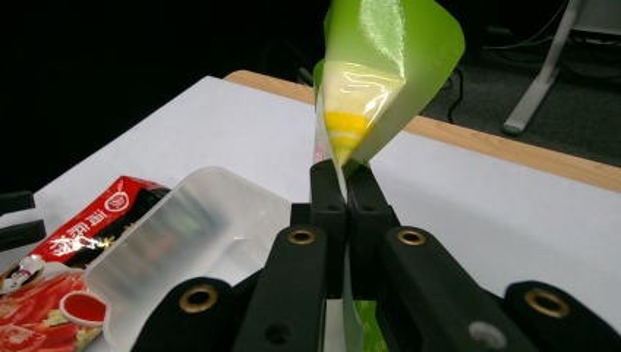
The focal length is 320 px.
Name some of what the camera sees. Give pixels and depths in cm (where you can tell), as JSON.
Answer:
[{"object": "pouch", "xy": [388, 66]}, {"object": "tray", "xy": [175, 242], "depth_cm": 27.6}]

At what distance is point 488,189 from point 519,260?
75 mm

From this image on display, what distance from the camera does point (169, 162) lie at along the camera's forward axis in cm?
43.4

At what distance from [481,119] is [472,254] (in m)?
1.227

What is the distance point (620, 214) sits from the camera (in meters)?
0.268

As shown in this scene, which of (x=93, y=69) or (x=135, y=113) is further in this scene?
(x=135, y=113)

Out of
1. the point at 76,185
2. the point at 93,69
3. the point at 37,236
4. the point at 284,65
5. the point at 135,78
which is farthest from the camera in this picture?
the point at 284,65

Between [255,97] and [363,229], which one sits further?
[255,97]

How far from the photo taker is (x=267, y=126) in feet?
1.455

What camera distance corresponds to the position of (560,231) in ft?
0.880

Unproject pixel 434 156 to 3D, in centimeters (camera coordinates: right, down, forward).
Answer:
(13.7, -2.2, 35.1)

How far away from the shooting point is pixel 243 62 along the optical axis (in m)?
1.410

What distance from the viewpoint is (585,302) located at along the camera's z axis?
23.0 centimetres

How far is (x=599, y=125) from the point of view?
1.177 meters

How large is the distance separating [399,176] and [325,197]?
0.882 feet

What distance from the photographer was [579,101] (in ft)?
4.189

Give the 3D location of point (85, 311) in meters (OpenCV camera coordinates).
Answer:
(-0.191, 0.116, 0.270)
